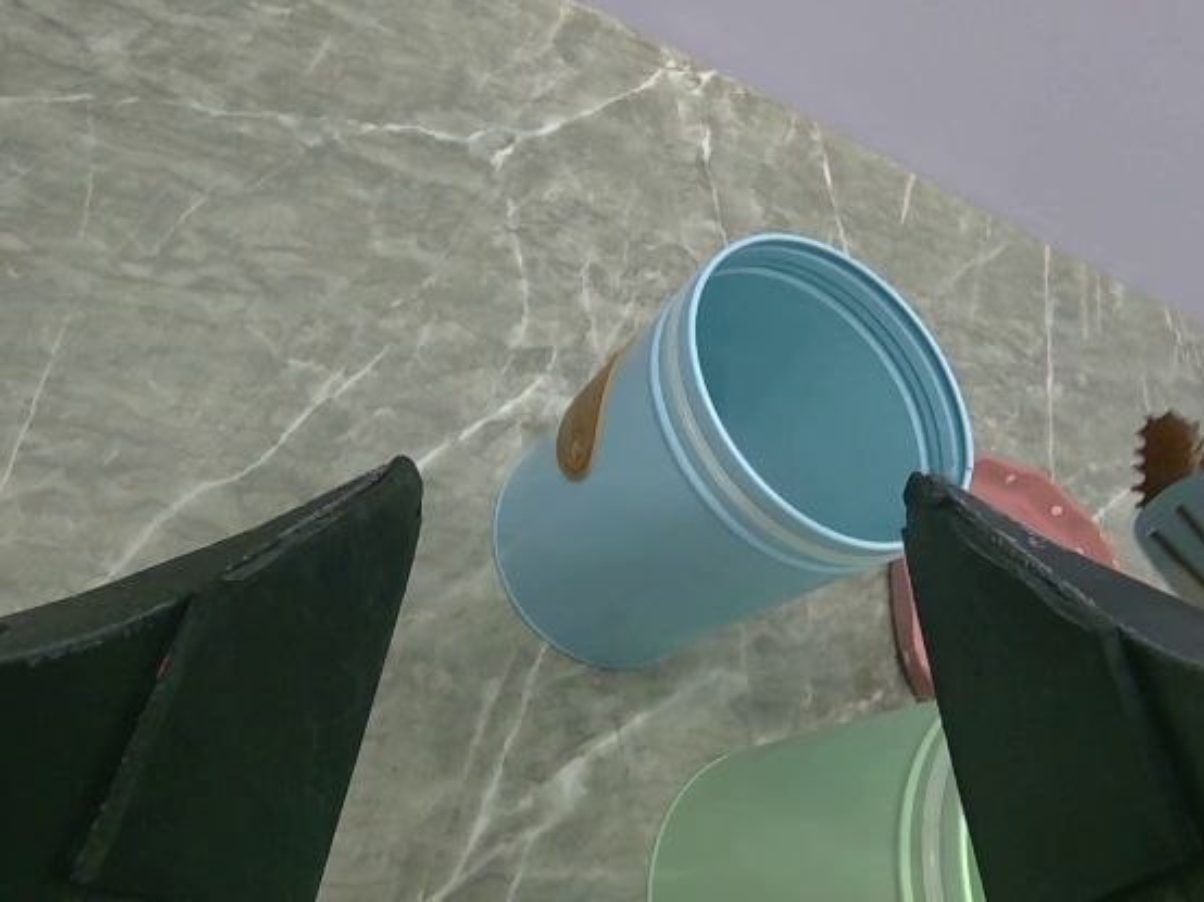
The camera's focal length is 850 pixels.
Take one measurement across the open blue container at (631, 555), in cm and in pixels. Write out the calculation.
True size: about 18.3 cm
Opposite edges: (562, 651), (907, 305)
Apparent size = sqrt((907 - 562)^2 + (651 - 305)^2) = 489 px
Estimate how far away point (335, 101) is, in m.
0.396
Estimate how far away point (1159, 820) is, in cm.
6.8
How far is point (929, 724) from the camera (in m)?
0.231
